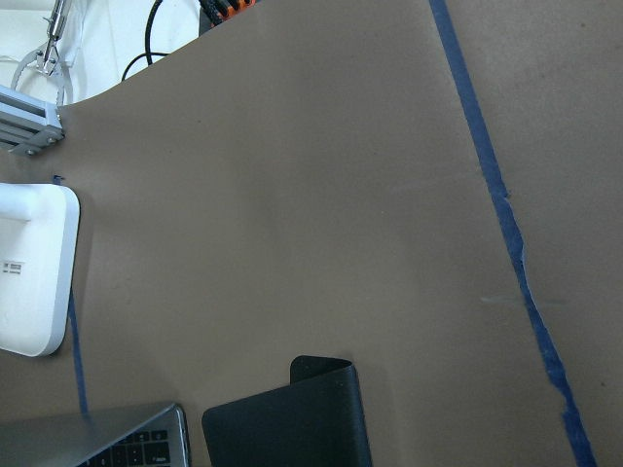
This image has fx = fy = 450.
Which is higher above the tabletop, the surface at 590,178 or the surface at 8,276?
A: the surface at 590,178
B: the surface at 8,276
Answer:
B
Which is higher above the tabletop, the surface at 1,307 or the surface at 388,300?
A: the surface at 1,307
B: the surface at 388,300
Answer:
A
